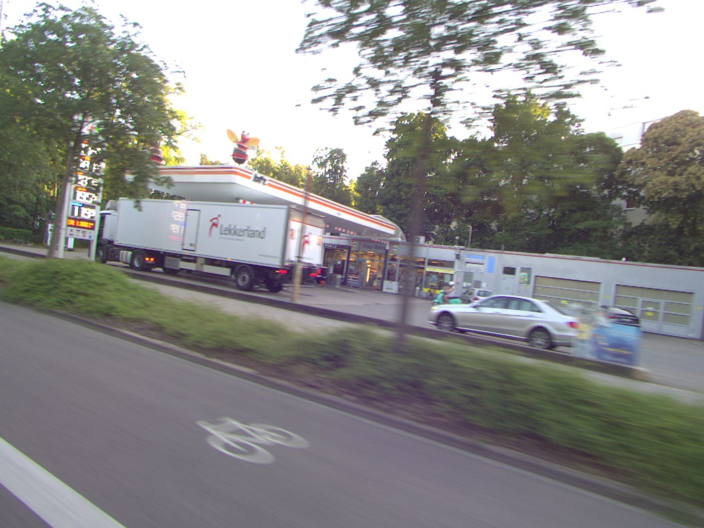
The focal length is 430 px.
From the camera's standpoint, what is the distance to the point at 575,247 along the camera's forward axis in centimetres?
4575

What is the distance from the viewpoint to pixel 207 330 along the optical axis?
24.0 ft

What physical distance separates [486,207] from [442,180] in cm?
5275

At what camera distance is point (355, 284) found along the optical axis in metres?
37.0

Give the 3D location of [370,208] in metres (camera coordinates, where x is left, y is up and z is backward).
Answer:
(-2.26, 6.52, -53.18)

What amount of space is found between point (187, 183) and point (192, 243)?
284 centimetres

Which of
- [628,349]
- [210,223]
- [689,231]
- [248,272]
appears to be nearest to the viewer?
[628,349]

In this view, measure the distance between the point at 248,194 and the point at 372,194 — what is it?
34120 millimetres

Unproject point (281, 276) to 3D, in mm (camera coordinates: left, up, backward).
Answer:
(3064, -517, -18856)

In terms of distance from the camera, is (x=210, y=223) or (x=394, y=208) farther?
(x=394, y=208)

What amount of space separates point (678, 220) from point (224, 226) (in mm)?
37790

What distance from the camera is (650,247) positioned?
4494 centimetres

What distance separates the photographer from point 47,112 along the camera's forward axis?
418 inches

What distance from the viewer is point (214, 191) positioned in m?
21.6

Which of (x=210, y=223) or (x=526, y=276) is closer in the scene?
(x=210, y=223)

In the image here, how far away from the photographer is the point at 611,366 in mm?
8752

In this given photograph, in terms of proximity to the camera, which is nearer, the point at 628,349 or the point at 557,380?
the point at 557,380

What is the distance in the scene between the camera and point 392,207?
163 ft

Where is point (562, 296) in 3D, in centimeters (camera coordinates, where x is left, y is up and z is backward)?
(-1434, -216, -2954)

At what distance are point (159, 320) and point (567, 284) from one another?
2829 cm

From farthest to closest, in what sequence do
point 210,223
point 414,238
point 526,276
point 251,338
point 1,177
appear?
point 526,276
point 210,223
point 1,177
point 251,338
point 414,238

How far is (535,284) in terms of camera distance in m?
30.4

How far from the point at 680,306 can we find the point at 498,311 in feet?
66.2
